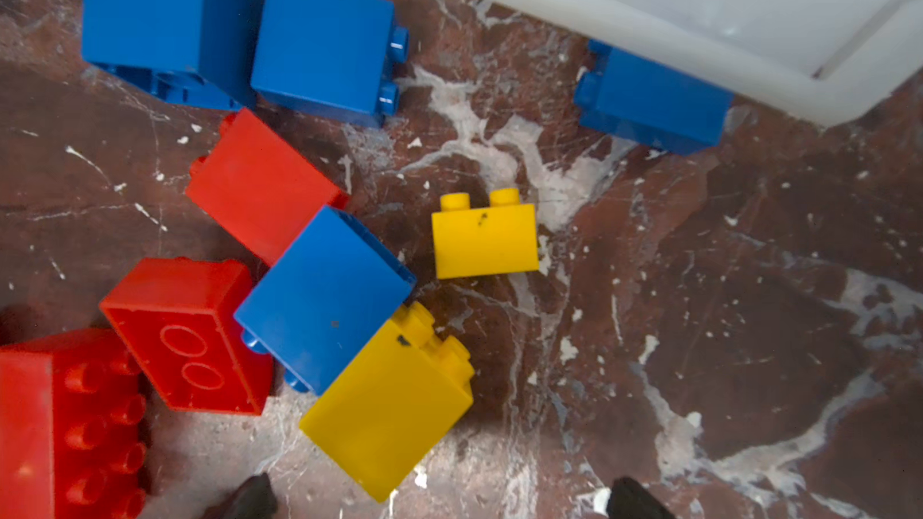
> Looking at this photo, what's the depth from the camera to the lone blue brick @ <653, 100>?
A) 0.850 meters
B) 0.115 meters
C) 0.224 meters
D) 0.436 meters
B
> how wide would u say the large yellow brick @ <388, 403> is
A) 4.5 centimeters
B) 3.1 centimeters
B
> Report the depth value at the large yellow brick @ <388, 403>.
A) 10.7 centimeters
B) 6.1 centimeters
A
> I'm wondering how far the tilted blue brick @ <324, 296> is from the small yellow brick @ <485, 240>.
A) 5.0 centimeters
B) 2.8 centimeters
A
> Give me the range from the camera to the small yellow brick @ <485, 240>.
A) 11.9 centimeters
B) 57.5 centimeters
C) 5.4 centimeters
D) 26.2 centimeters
A
